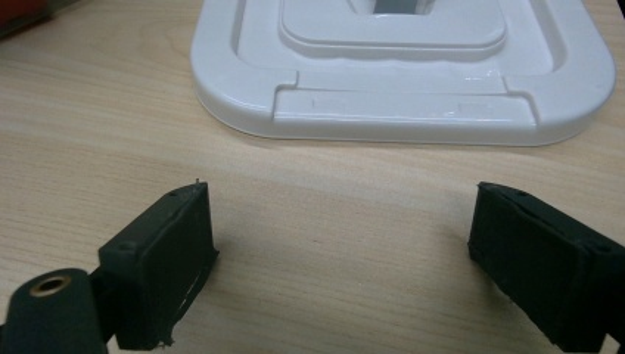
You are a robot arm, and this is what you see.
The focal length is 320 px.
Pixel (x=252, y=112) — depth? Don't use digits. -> Eleven centimetres
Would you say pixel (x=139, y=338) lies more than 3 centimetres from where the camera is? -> Yes
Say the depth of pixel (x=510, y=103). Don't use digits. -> Twelve centimetres
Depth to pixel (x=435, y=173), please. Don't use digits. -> Eleven centimetres
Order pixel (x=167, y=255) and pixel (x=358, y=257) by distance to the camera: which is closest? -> Pixel (x=167, y=255)
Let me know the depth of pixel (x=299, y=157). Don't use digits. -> Twelve centimetres
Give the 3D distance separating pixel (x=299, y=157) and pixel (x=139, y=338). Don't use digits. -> Eight centimetres
